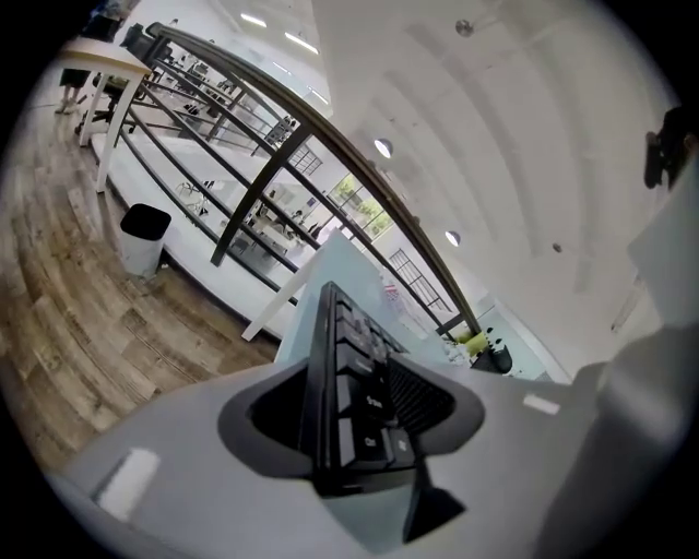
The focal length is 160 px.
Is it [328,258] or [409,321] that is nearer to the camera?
[328,258]

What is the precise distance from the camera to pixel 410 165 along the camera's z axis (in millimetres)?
4331

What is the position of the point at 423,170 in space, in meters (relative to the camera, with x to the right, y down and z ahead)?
(2.068, -3.158, 4.131)

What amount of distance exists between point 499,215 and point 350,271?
451.8 centimetres

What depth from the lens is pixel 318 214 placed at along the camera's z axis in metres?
6.89

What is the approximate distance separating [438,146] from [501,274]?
3.73m

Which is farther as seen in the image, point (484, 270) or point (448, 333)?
point (484, 270)

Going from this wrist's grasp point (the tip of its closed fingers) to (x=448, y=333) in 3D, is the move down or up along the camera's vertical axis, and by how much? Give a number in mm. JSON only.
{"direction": "down", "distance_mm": 365}

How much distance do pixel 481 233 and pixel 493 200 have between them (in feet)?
4.18

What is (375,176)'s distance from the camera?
580mm

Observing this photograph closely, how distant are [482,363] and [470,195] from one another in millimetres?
4106

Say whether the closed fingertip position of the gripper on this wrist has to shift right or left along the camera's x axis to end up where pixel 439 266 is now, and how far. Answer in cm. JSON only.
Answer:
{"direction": "right", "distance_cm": 43.9}

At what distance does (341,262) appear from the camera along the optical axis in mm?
384

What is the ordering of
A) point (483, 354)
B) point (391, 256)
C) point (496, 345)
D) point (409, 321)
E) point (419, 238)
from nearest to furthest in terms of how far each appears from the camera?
point (409, 321), point (419, 238), point (483, 354), point (496, 345), point (391, 256)

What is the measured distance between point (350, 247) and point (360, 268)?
113 millimetres

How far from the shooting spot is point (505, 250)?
333.8 cm

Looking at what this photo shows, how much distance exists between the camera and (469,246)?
177.43 inches

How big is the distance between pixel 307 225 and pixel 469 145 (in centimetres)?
640.3

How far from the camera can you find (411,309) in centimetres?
47.6

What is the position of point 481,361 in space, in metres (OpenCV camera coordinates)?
(1.067, 0.706, 1.075)

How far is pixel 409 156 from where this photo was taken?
4.05m

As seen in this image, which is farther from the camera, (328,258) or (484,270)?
(484,270)

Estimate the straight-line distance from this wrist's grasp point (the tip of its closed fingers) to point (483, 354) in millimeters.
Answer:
1560

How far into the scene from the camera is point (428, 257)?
76.6 cm

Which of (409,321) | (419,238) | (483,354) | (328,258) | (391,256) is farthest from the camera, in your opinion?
(391,256)

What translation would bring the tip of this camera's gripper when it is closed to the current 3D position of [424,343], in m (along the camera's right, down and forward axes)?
(0.226, 0.163, 0.384)

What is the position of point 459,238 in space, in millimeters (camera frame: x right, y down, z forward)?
(2904, -1071, 3980)
